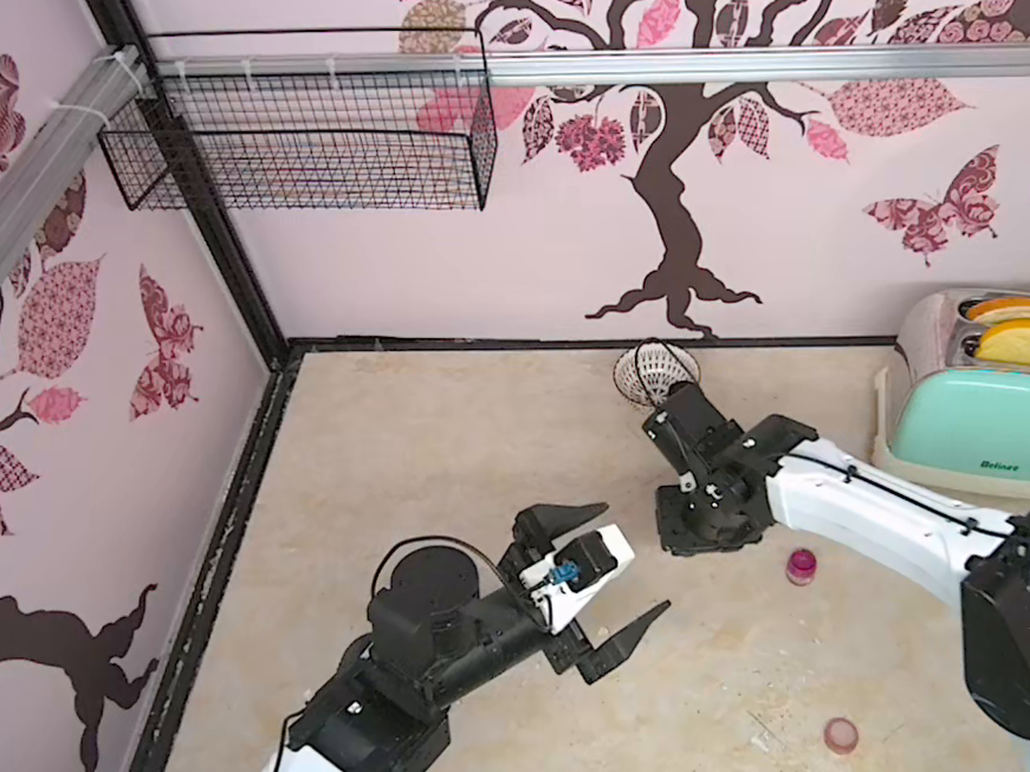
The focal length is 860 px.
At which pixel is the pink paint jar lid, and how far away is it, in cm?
(842, 734), 87.6 cm
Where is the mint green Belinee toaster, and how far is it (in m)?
(1023, 391), 0.953 m
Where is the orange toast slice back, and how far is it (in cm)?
(996, 307), 97.8 cm
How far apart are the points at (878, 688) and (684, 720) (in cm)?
21.0
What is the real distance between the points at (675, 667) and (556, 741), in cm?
14.8
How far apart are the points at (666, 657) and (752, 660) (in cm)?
9.4
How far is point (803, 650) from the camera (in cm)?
93.5
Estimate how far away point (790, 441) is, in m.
0.680
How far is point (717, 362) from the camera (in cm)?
123.0
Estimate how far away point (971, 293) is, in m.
1.023
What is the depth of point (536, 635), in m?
0.637
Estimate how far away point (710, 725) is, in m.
0.890
